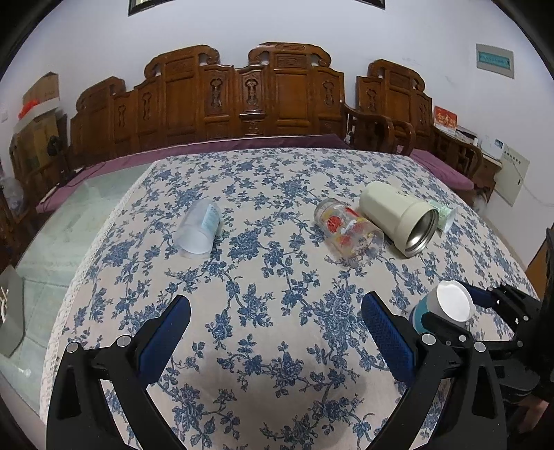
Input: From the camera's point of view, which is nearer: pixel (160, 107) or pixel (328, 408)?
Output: pixel (328, 408)
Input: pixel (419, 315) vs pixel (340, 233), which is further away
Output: pixel (340, 233)
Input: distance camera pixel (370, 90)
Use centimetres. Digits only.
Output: 111.4
